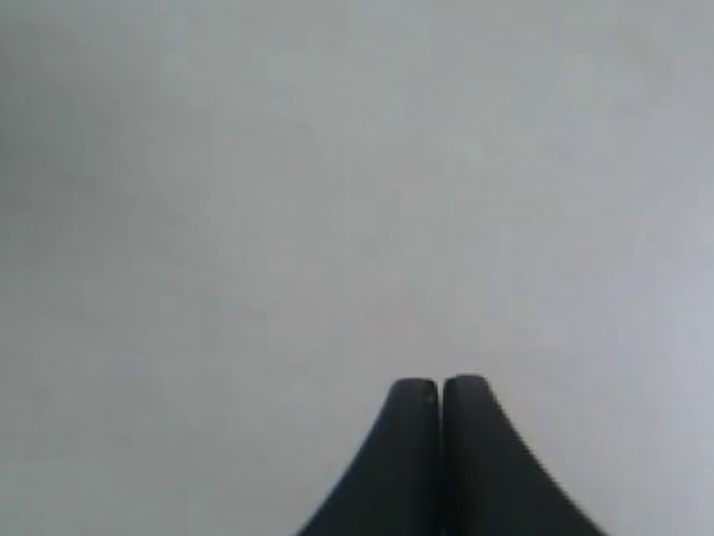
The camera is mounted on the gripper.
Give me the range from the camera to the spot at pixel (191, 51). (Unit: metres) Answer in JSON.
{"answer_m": 0.157}
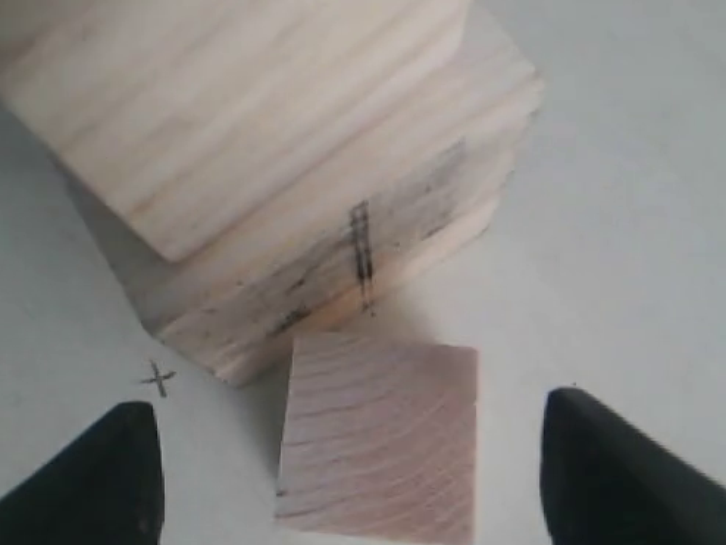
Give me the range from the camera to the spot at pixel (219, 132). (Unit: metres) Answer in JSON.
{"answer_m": 0.089}
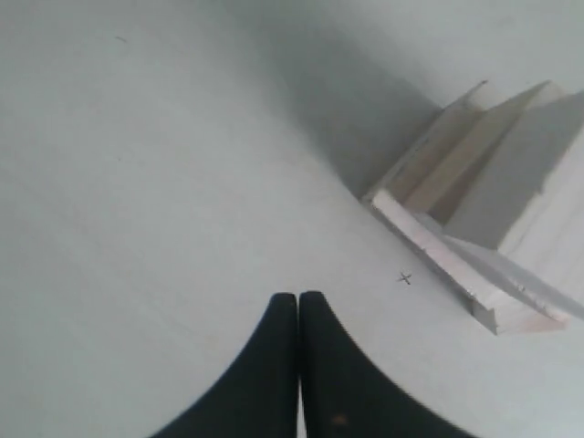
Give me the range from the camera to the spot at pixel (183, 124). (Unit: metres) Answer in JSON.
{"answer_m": 0.306}
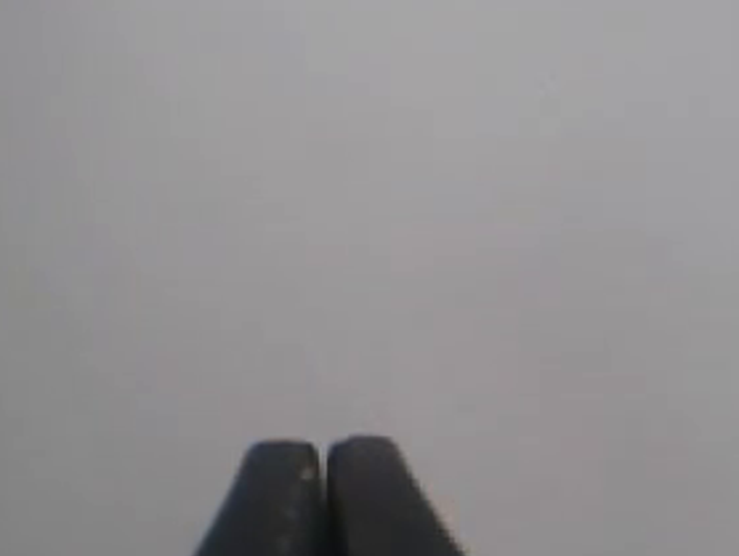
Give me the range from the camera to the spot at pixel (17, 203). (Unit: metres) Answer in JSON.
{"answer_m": 0.671}
